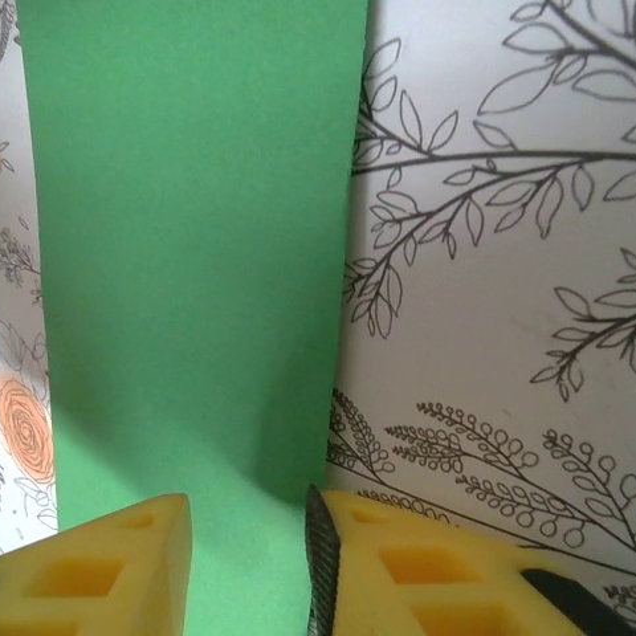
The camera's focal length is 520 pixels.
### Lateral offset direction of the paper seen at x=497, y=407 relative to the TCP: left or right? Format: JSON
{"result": "right"}

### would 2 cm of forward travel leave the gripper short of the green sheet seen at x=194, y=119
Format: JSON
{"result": true}

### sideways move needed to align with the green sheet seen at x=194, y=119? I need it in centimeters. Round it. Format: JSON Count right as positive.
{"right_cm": -1}

